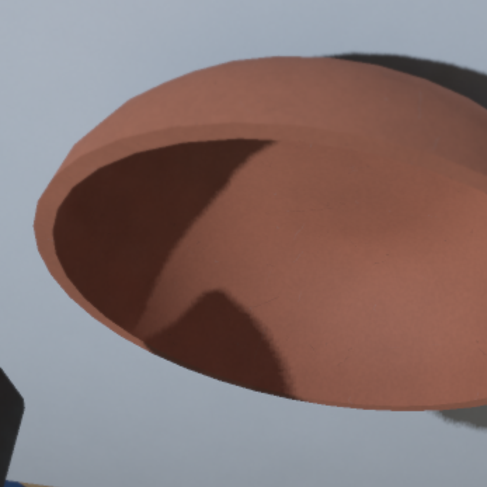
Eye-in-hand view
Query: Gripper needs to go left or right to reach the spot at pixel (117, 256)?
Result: left
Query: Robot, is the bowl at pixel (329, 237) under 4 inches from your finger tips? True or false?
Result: true
